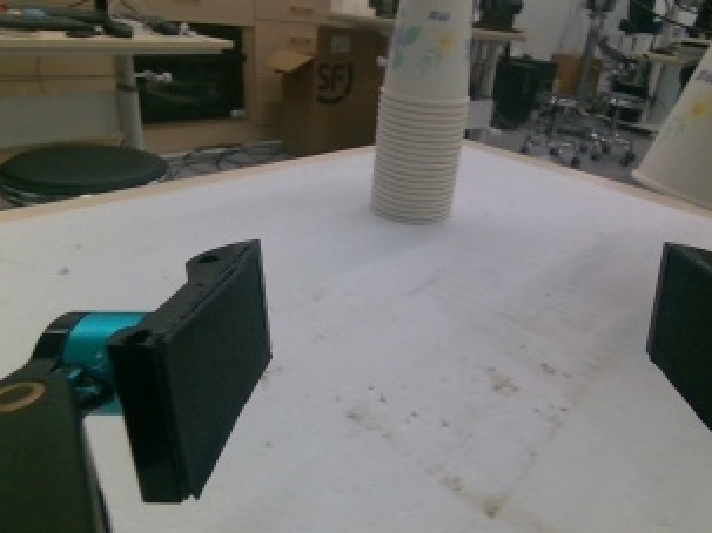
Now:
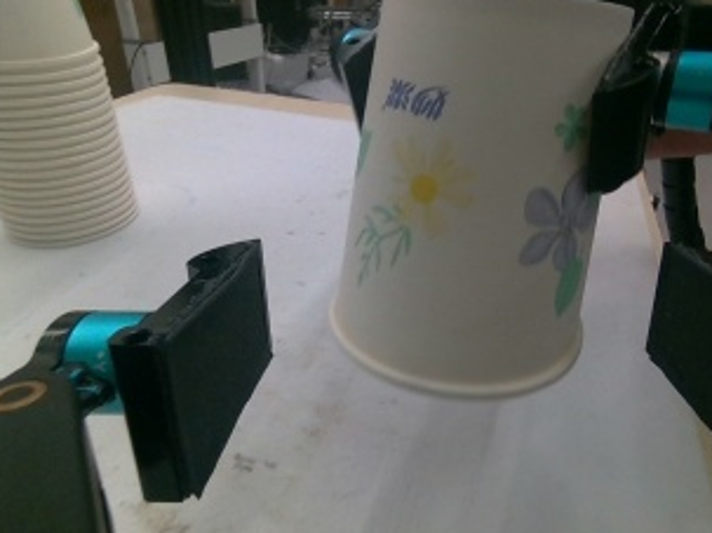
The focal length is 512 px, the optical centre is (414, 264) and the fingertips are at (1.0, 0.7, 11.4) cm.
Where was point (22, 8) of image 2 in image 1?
[446, 71]
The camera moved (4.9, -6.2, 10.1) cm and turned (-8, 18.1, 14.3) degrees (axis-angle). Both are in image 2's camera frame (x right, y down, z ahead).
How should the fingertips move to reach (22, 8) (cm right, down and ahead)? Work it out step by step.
Same point in image 1: (446, 71)
Lens distortion: small
Corrected for the turn = (446, 71) rotated by (8, -18.1, -14.3) degrees = (214, -8)
Disparity in x = 214 − 22 = 192 px
Pixels from centre = 214 − 414 = -200 px
Depth = (focal length × move right − pixels from centre × move ahead) / disparity = (512 × 4.9 − (-200) × 10.1) / 192 = (2508.8 − (-2020)) / 192 = 4528.8 / 192 = 23.6 cm
Right of the camera ≈ -18.3 cm
Down from the camera ≈ -12.0 cm
Offset = (right, down, depth) − fingertips = (-18.3, -12.0, 23.6) − (1.0, 0.7, 11.4) = (-19.3, -12.7, 12.2) cm
Would closing now pinch that exact spot? no
